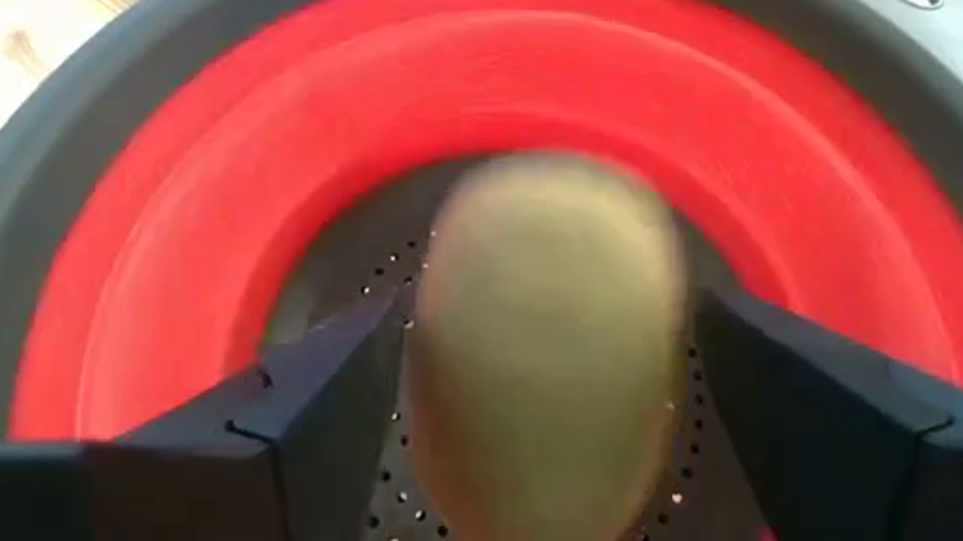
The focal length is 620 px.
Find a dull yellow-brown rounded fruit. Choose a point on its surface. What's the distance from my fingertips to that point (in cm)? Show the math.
Where the fingertips would meet: at (562, 305), depth ≈ 10.9 cm
Dull yellow-brown rounded fruit: at (547, 361), depth ≈ 8.7 cm
Forward = object depth − fingertip depth = 8.7 − 10.9 = -2.2 cm
Right of the fingertips ≈ -0.4 cm
Down from the fingertips ≈ 0.4 cm
Total distance = √(forward² + right² + down²) = √((-2.2)² + (-0.4)² + 0.4²) = 2.3 cm
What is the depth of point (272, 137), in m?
0.148
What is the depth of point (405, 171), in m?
0.180
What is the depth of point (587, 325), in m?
0.088
